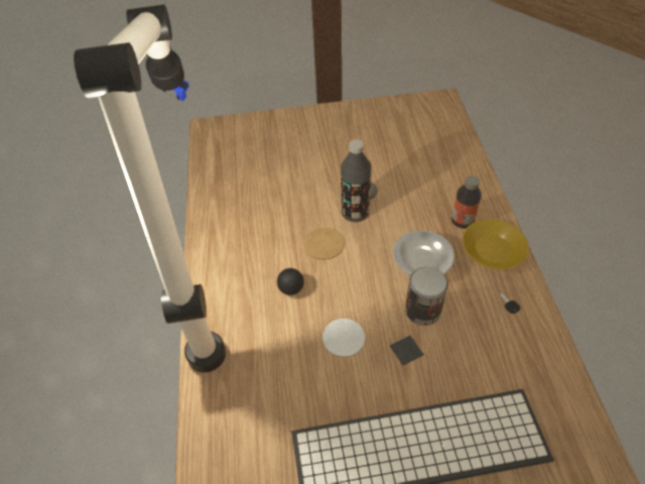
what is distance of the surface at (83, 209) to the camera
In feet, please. From the viewpoint of this photo, the surface at (83, 209) is 8.5 ft away.
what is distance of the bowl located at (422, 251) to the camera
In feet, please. From the viewpoint of this photo, the bowl located at (422, 251) is 4.1 ft away.
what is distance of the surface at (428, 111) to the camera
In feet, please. From the viewpoint of this photo, the surface at (428, 111) is 5.1 ft away.
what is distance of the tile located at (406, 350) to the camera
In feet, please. From the viewpoint of this photo, the tile located at (406, 350) is 3.6 ft away.
